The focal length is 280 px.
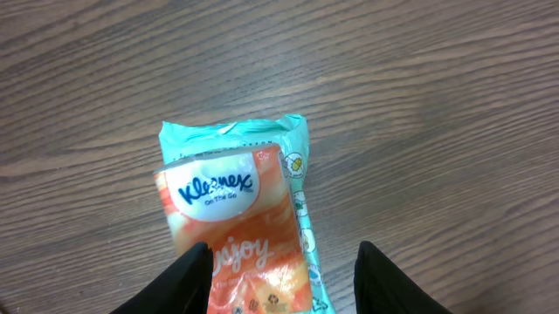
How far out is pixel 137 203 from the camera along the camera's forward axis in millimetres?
243

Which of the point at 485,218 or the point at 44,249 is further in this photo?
the point at 485,218

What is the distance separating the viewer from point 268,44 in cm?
25.3

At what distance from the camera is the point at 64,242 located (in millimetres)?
238

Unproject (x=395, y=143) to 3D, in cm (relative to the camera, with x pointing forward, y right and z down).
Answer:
(26.0, 10.5, -1.3)

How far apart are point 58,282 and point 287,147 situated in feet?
0.79

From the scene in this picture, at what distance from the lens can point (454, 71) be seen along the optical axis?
265mm

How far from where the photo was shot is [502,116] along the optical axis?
0.27 m

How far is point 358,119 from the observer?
0.845 feet

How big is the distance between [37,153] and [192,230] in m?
0.21

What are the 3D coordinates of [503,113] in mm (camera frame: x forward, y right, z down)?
(267, 212, -42)

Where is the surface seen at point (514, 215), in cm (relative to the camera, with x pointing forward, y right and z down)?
(26.7, 22.3, 5.5)

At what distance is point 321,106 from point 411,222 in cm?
13.5

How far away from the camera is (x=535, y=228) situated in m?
0.27

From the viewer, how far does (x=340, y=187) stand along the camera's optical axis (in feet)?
0.84

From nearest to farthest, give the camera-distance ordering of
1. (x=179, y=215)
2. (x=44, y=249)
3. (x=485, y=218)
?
(x=179, y=215) < (x=44, y=249) < (x=485, y=218)

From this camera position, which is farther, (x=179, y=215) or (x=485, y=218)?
(x=485, y=218)

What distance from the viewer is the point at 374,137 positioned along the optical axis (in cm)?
25.8

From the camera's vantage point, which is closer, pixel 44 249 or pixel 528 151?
pixel 44 249

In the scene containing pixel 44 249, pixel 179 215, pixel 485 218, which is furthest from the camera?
pixel 485 218

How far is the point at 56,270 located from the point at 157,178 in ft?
0.67

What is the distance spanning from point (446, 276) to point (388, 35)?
23.0 cm

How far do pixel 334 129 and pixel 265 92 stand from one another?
0.07m
